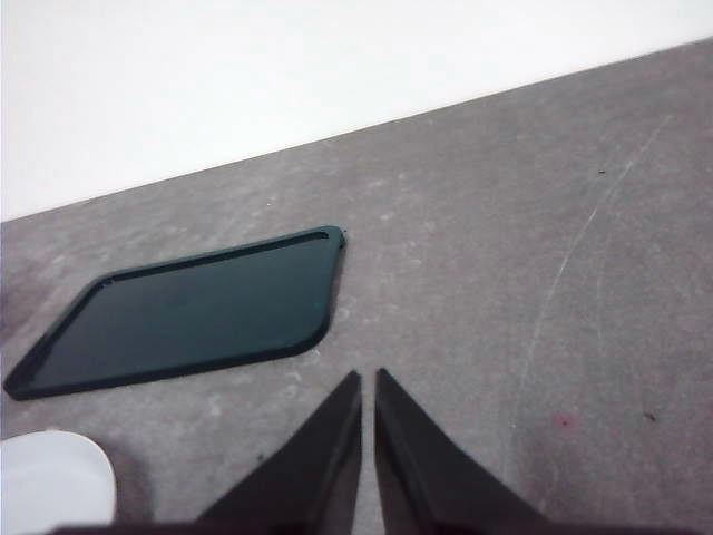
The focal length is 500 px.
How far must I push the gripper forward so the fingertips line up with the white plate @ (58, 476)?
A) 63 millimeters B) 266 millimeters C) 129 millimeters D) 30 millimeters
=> C
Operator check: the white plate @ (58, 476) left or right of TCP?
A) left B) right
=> A
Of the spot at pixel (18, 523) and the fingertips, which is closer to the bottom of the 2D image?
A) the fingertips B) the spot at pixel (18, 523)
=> B
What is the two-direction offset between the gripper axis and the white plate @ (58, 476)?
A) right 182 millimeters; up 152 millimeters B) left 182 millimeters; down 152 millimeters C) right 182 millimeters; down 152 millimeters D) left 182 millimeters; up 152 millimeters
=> B
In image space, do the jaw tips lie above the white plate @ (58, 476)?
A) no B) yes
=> B
